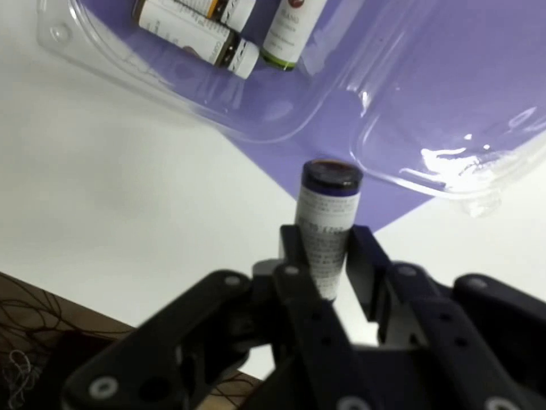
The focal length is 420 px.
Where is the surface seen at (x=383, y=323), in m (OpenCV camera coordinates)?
(0.035, 0.038, 0.134)

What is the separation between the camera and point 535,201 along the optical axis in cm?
32.2

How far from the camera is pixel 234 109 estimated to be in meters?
0.294

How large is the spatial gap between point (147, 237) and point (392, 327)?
0.294 meters

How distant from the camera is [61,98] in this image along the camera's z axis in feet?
0.977

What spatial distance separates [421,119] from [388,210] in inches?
3.13

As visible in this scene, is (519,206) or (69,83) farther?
(519,206)

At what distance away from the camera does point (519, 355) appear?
11.0cm

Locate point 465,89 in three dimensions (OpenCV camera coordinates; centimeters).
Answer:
(12.3, -7.4, 27.4)

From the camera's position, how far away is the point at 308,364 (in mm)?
81

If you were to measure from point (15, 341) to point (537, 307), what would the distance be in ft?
6.467

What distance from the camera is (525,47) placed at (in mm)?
258

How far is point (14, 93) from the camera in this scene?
0.298m

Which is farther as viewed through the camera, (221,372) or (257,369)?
(257,369)

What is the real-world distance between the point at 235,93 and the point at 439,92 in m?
0.134

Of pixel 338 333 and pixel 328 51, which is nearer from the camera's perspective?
pixel 338 333

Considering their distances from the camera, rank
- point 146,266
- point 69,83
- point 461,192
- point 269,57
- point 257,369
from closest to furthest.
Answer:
1. point 269,57
2. point 69,83
3. point 461,192
4. point 146,266
5. point 257,369

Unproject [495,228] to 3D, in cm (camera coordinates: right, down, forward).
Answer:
(17.5, 1.8, 34.0)

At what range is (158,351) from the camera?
90 millimetres

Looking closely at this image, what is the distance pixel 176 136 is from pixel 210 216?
0.078 m

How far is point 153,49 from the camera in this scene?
10.74 inches

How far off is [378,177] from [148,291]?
0.255 m

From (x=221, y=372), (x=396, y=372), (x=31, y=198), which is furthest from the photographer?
(x=31, y=198)
